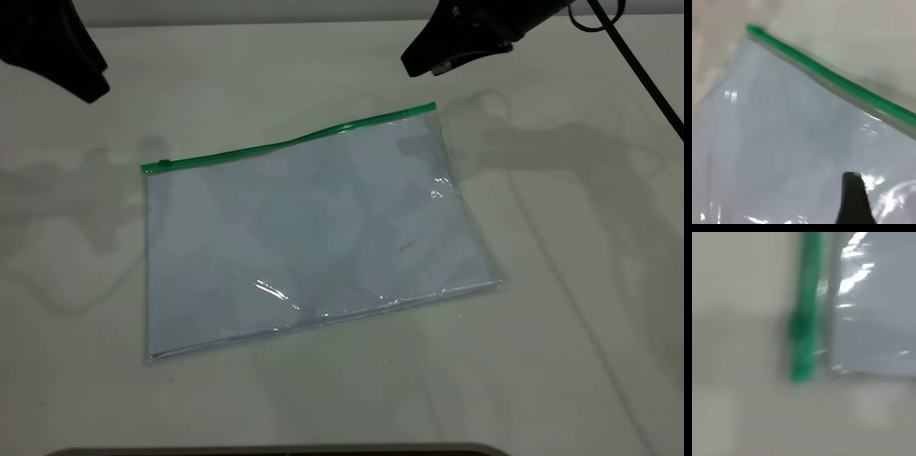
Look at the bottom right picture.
> Depth to the point at (903, 272), please. A rough figure will do. Say it as you would aloud.
Twenty-eight centimetres
> How far does the camera sit from the slider at (797, 329)? A rough figure will do. Say it as you would aloud.
Twenty-eight centimetres
> Judging from the image, how far is the slider at (797, 329) from the point at (903, 272)? A rough figure will do. Say it as you would aloud.
Six centimetres
> Can you tell how far the point at (781, 370) is from the camera? A rough figure will do. Say it as you would aloud.
Twenty-eight centimetres
> For this image, is the point at (863, 451) less than 60 centimetres away from the camera? Answer yes or no.
Yes
